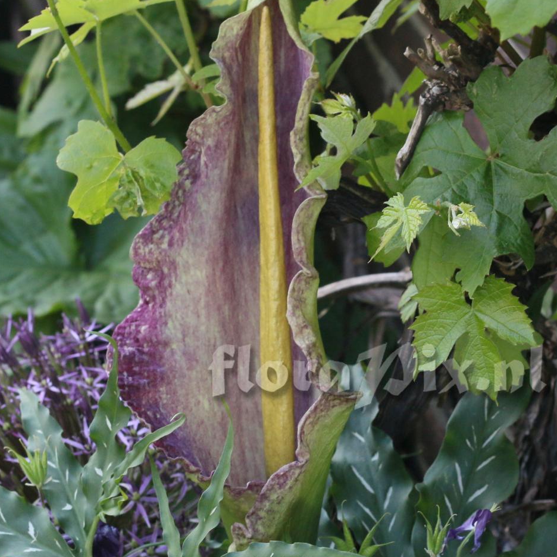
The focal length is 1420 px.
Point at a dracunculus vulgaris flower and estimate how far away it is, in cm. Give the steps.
Location: (238, 291)
Opposite edges: (238, 544), (248, 11)
Span in pixels = √((248 − 238)² + (544 − 11)²) = 533 px
True span ≈ 29.9 cm
Depth = focal length × true span / span in pixels = 1420 × 29.9 / 533 = 79.7 cm
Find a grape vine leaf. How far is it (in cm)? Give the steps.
Location: (507, 164)
Opposite edges: (465, 285), (550, 64)
Span in pixels = √((550 − 465)² + (285 − 64)²) = 237 px
True span ≈ 12.7 cm
Depth = focal length × true span / span in pixels = 1420 × 12.7 / 237 = 76.1 cm
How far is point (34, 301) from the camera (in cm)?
126.6
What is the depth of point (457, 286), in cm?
76.9
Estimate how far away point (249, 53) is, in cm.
77.4
